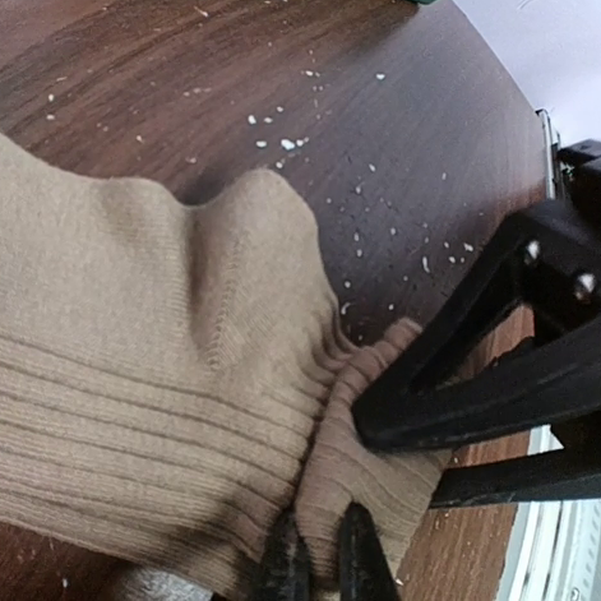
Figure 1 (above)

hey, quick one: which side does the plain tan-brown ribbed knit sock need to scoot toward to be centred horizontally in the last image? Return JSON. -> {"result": "right"}
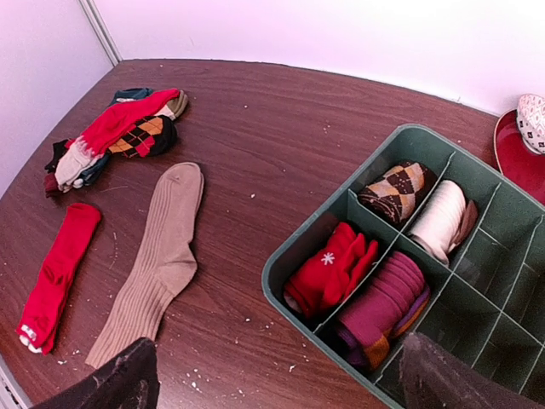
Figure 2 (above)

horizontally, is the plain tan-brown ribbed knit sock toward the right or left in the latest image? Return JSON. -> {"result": "left"}
